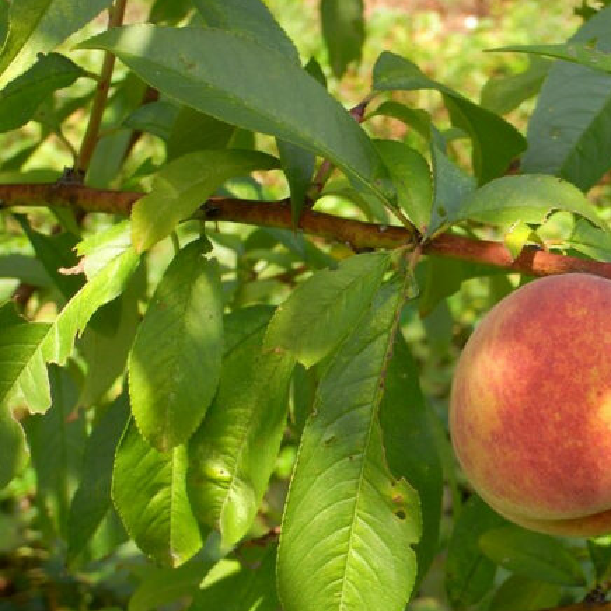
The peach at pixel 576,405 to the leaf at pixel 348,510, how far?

I get 2.8 inches.

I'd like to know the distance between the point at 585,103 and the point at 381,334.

Straight line: 6.1 inches.

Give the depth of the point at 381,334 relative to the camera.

Maybe 19.0 inches.

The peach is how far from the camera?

Looks like 17.6 inches.

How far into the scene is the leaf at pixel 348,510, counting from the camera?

Depth: 18.5 inches.

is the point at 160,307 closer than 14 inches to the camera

no

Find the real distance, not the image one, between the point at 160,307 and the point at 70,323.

roughly 1.2 inches

